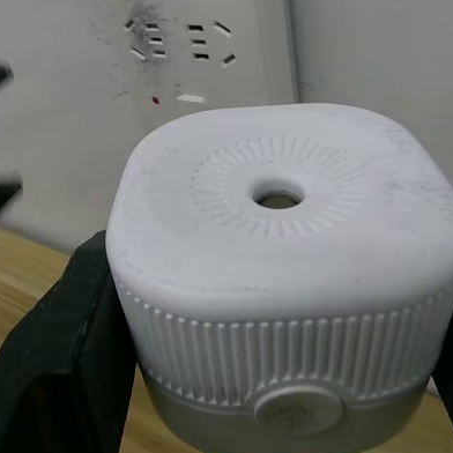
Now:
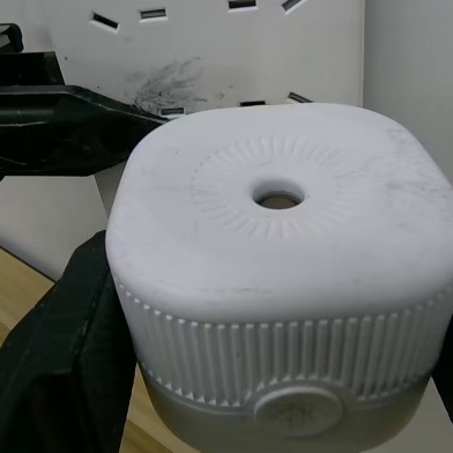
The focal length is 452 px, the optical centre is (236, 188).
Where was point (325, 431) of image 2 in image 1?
on the gripper
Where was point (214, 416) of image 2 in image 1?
on the gripper
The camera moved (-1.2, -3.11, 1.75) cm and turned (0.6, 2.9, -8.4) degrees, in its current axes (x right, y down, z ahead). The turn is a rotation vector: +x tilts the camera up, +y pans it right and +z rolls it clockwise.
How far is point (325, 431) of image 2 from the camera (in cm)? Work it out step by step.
Match in image 1: it moves with the camera, so can't triangulate
Depth by eye: about 6.9 cm
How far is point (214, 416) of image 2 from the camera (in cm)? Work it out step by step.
Match in image 1: it moves with the camera, so can't triangulate
Depth by eye: about 6.8 cm
